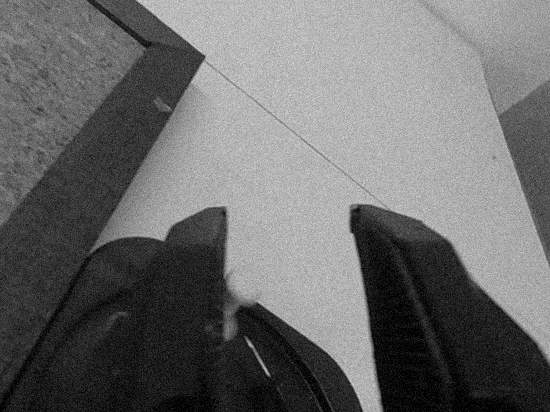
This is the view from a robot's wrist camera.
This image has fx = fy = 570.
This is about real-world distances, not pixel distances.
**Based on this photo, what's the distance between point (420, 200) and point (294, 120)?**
Roughly 0.088 m.

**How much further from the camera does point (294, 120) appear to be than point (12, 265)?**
Around 0.147 m, I think.

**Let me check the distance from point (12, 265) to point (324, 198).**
I get 0.147 m.

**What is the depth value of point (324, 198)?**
About 0.234 m.

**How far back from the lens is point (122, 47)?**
Around 0.172 m.

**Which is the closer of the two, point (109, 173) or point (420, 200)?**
That's point (109, 173).

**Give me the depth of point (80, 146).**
Maybe 0.135 m.

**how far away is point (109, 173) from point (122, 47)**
About 0.056 m apart.

